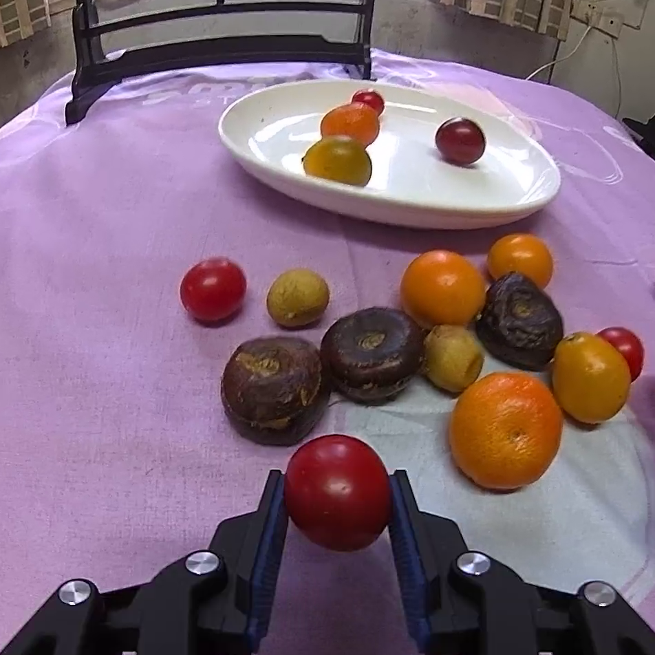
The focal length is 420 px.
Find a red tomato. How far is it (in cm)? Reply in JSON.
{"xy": [336, 481], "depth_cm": 10.5}
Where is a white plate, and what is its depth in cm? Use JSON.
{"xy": [271, 127], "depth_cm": 30.3}
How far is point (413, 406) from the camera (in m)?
0.173
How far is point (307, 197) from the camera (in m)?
0.215
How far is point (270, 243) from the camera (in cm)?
22.3
